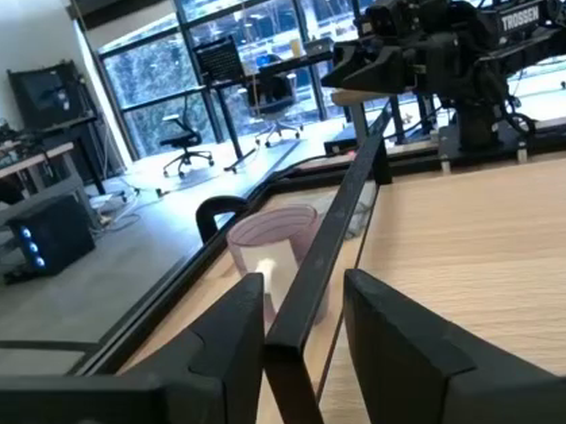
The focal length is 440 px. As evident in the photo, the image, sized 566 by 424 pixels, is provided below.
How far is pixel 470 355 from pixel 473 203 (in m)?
0.19

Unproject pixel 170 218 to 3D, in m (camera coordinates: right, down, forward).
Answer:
(-0.963, 0.053, 3.705)

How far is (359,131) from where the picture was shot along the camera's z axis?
2.16 m

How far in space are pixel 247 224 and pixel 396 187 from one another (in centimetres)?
17.7

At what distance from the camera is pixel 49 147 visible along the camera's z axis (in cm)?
353.4

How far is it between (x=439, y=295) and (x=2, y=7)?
5.17 metres

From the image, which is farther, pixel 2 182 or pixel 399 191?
pixel 2 182

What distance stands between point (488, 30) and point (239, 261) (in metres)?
0.47

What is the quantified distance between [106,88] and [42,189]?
2.11m

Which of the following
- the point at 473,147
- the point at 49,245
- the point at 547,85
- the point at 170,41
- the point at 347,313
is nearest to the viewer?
the point at 347,313

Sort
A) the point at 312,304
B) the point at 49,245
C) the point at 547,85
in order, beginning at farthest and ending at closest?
the point at 547,85 > the point at 49,245 > the point at 312,304

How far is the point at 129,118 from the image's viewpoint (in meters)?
5.27

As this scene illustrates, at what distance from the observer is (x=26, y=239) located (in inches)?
115.93

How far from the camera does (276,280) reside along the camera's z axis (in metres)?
0.37

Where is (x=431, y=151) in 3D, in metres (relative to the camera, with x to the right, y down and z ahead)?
(0.257, -0.104, 0.774)

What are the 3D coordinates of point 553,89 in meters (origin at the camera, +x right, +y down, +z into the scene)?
(2.323, -1.053, 3.865)

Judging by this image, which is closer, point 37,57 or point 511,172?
point 511,172

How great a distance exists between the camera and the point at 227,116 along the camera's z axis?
16.117ft

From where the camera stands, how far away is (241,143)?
5115 mm

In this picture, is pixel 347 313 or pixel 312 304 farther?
pixel 312 304

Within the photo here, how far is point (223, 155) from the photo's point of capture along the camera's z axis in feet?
16.56

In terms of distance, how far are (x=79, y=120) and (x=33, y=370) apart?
270.4 cm

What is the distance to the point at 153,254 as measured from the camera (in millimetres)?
3002
